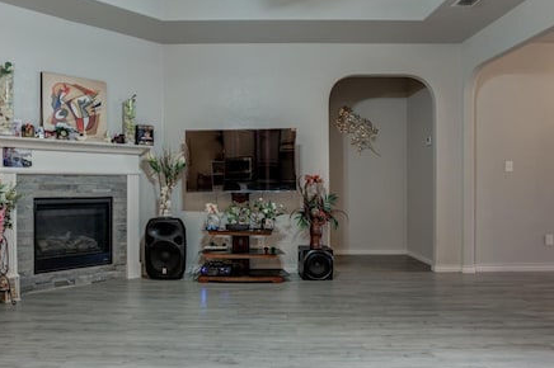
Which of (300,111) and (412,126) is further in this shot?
(412,126)

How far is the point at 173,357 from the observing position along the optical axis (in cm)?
244

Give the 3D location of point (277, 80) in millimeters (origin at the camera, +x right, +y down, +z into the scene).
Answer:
(-7, -1217, 5001)

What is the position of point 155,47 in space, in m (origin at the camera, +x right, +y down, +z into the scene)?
(-1.43, -1.60, 4.85)

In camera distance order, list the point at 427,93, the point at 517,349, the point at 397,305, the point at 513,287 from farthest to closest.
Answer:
the point at 427,93 > the point at 513,287 > the point at 397,305 > the point at 517,349

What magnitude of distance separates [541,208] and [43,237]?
5.54 metres

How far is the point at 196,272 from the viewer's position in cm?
465

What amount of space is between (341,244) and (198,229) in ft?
7.70

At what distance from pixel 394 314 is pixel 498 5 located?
2.99 meters

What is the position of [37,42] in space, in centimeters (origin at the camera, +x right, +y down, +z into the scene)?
(-236, -139, 397)

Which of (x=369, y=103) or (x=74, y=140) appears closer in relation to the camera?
(x=74, y=140)

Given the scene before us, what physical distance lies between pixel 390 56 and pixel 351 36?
61 cm

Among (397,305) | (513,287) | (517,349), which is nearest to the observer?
(517,349)

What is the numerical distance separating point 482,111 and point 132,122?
4047mm

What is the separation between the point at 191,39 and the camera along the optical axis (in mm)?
4797

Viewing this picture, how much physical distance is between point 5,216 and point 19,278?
68cm

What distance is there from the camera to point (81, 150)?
4211 millimetres

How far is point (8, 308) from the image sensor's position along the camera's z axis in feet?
10.9

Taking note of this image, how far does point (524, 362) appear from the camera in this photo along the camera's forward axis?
8.36ft

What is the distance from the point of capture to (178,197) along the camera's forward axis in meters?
4.91

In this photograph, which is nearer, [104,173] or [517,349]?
[517,349]

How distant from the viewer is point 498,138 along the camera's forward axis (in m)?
5.22

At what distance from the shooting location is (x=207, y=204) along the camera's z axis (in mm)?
4662
